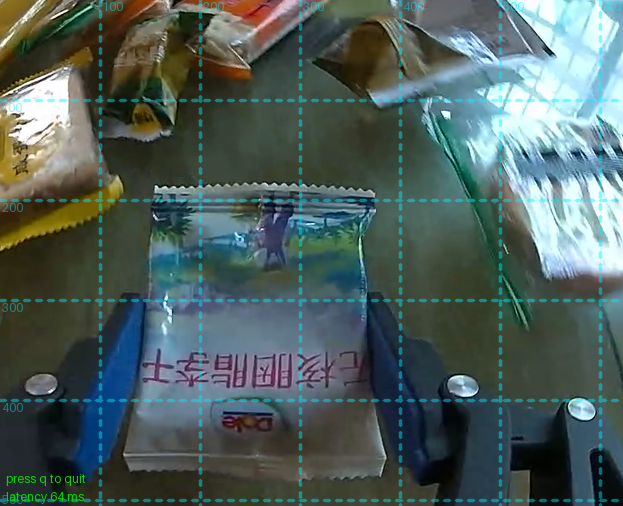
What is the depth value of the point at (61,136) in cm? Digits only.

13.2

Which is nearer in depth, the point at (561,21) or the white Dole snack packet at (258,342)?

white Dole snack packet at (258,342)

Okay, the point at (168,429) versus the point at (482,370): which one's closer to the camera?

point at (168,429)

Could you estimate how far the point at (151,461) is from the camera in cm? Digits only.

9.2

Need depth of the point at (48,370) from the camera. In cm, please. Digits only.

14.8

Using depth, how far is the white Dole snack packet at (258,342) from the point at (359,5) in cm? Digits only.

21.5

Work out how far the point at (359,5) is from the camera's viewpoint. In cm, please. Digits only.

23.0

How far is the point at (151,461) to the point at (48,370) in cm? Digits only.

8.8

